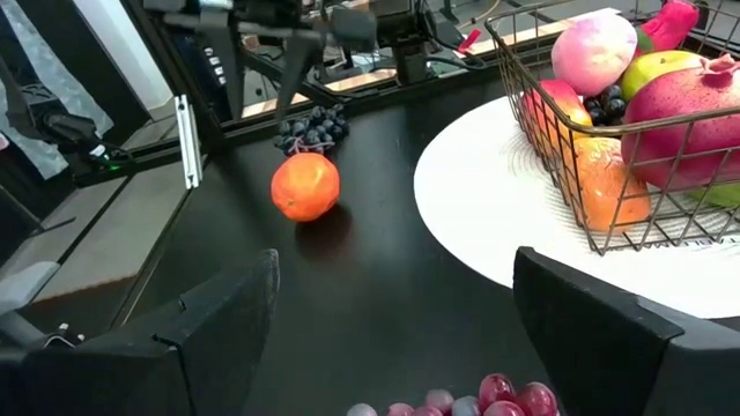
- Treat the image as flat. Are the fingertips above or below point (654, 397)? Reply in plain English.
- In the image, the fingertips are above point (654, 397).
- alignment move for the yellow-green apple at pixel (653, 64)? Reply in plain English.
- 0.266 m to the right and 0.057 m up in the end effector's frame.
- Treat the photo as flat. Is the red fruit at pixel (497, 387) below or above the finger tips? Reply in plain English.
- The red fruit at pixel (497, 387) appears below the finger tips in the photo.
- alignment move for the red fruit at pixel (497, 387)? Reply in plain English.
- 0.057 m to the right and 0.101 m down in the end effector's frame.
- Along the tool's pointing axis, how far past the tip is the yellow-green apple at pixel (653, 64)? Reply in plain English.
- Around 0.289 m to go.
